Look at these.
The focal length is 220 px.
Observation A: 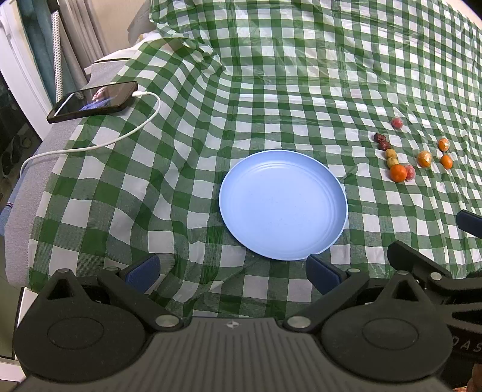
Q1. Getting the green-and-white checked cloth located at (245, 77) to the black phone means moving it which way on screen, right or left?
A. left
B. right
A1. A

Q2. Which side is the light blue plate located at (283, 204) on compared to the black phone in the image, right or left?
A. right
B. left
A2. A

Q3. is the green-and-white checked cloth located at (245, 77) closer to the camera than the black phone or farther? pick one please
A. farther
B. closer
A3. A

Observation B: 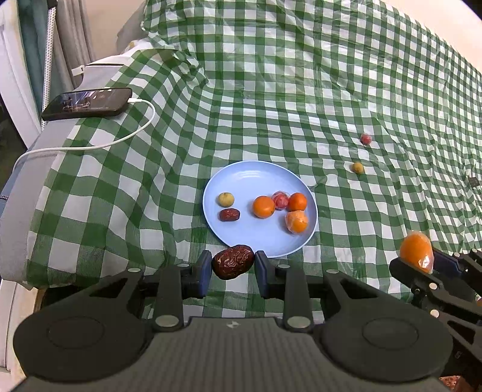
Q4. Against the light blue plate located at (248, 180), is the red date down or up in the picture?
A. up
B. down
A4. B

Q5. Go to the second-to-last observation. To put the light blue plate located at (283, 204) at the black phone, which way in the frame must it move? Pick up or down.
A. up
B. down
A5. A

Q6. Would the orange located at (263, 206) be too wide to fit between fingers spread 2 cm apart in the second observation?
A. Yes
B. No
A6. A

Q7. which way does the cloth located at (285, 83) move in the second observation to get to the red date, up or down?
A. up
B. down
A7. B

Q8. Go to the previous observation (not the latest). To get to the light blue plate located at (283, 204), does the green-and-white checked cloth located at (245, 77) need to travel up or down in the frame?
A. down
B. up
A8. A

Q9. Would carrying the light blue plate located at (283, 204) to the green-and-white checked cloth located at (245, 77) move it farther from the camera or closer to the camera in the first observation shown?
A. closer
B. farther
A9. B

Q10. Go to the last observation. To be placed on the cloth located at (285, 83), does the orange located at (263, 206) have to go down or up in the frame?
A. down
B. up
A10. B

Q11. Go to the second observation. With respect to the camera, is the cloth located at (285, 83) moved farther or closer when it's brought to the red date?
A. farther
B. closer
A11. B

